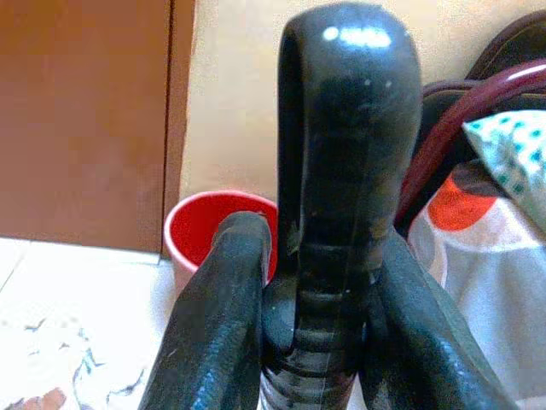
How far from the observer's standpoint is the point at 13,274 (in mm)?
810

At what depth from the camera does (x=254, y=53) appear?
610 millimetres

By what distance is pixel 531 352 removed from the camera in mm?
419

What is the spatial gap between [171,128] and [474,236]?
23.22 inches

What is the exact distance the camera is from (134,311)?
82.1cm

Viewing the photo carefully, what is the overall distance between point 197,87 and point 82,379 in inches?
24.38

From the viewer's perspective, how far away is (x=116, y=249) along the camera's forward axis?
3.028ft

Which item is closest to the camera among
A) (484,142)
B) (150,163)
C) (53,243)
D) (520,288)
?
(520,288)

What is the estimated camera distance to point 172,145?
2.416ft

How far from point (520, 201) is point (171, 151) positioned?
64.3 centimetres

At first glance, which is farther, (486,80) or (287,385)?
(486,80)

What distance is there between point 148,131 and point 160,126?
0.028 meters

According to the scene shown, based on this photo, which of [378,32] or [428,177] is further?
[428,177]

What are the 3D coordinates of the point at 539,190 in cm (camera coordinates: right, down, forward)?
(35.7, -0.9, 45.9)

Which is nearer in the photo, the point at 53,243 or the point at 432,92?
the point at 432,92

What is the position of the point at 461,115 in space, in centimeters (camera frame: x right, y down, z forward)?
(31.2, -13.7, 57.1)

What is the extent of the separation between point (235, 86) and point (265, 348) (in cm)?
63.6

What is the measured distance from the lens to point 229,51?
0.610 m

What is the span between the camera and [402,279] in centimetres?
6.4

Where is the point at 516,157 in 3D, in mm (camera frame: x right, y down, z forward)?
(351, -58, 494)

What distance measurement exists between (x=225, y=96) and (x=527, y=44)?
0.534 m

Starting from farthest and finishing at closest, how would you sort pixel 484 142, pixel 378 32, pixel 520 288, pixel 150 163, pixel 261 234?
pixel 150 163
pixel 484 142
pixel 520 288
pixel 261 234
pixel 378 32

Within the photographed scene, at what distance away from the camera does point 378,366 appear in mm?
64
